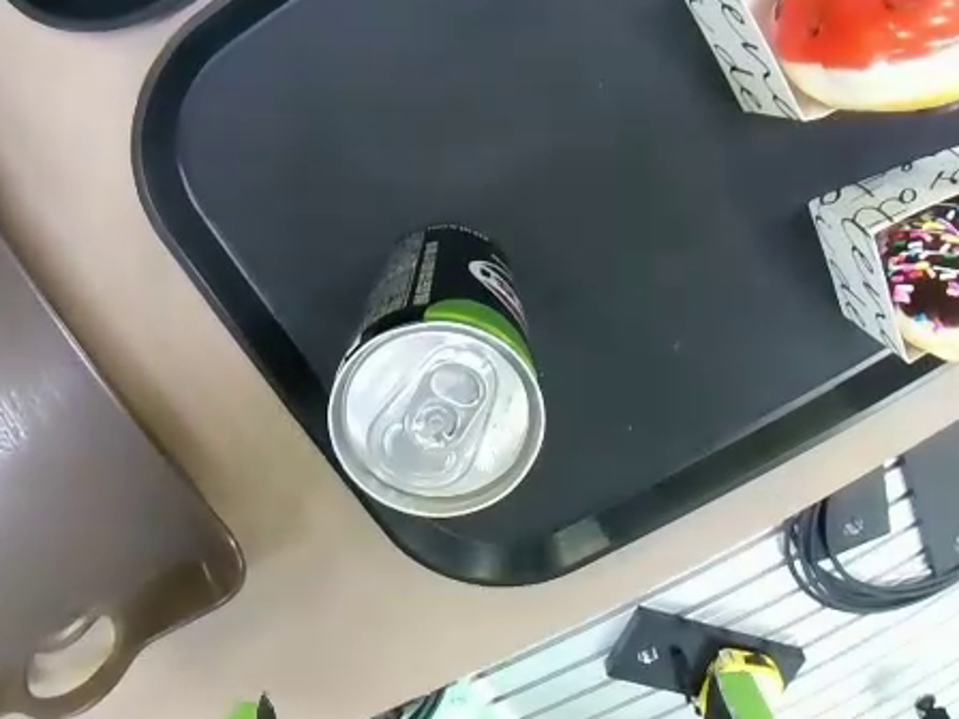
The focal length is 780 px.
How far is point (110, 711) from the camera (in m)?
0.392
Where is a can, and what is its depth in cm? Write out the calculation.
Position in the image: (433, 407)
Edge pixels: (357, 336), (544, 417)
Apparent size = √((544 - 357)² + (417 - 336)²) = 204 px
Actual size ≈ 4.7 cm
Distance = focal length × actual size / apparent size = 780 × 4.7 / 204 = 18.0 cm
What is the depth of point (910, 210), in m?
0.225
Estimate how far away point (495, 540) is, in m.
0.336
